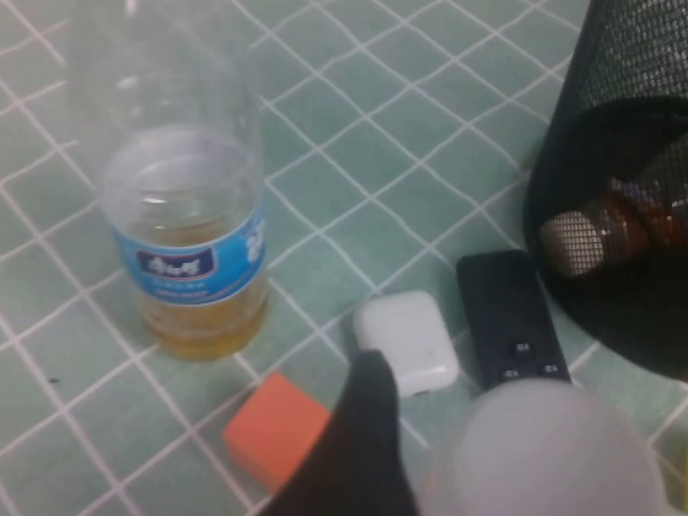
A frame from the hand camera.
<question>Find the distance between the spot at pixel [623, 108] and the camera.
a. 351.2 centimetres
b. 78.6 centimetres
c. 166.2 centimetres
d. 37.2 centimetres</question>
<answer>d</answer>
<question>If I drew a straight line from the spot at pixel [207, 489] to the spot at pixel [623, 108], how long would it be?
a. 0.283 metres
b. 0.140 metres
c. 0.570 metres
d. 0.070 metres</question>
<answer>a</answer>
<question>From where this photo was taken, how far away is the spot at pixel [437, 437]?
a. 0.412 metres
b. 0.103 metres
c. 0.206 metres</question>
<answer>a</answer>
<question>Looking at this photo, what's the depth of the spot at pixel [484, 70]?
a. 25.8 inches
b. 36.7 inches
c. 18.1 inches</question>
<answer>a</answer>
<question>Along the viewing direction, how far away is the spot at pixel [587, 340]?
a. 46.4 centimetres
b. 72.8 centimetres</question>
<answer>a</answer>
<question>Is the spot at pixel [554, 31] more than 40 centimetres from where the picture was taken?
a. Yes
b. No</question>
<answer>a</answer>
